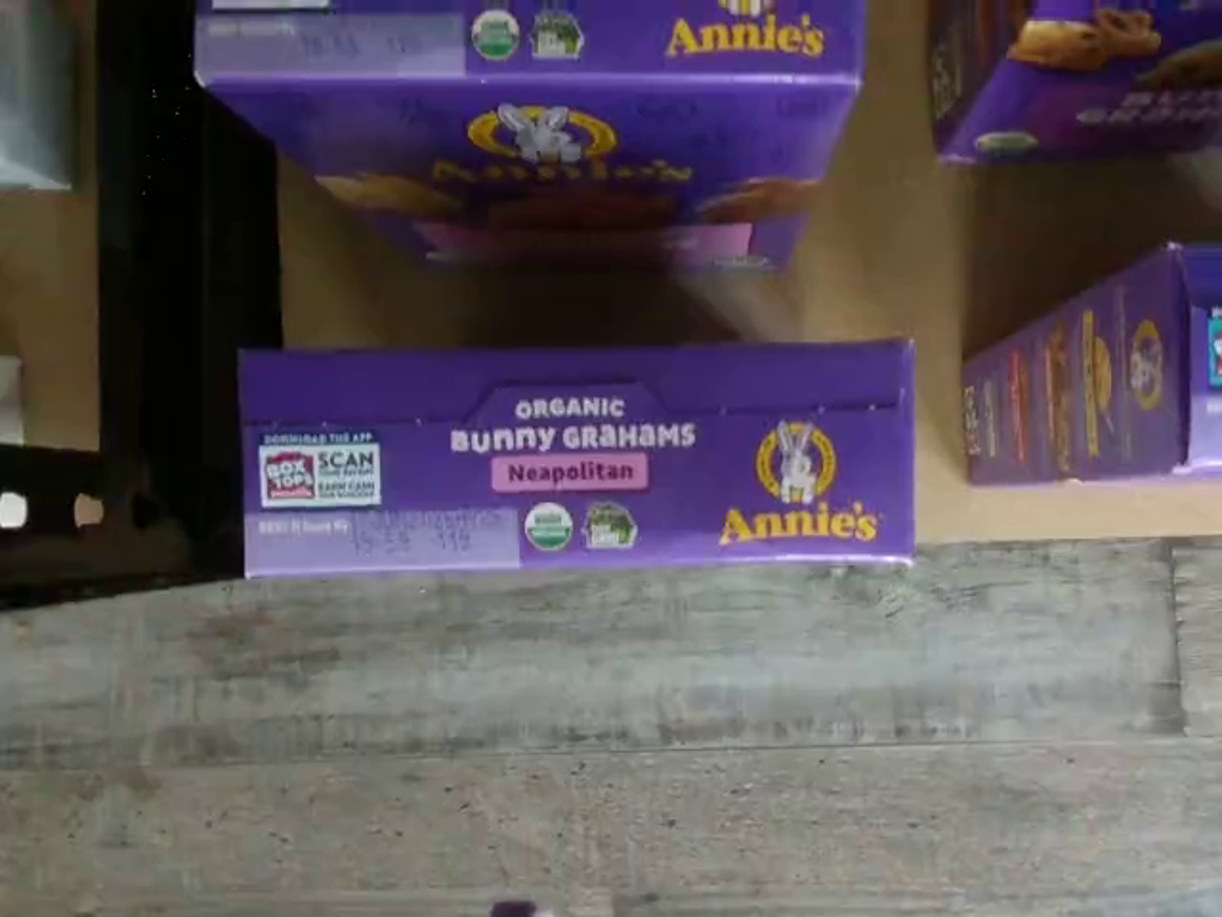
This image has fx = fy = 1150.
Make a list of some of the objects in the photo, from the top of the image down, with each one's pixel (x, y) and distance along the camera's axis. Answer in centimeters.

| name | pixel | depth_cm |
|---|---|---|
| purple cracker box | [1011, 79] | 33.8 |
| purple cracker box | [579, 132] | 26.0 |
| black metal rack | [188, 216] | 40.2 |
| purple cracker box | [1123, 379] | 25.7 |
| purple cracker box | [367, 461] | 23.3 |

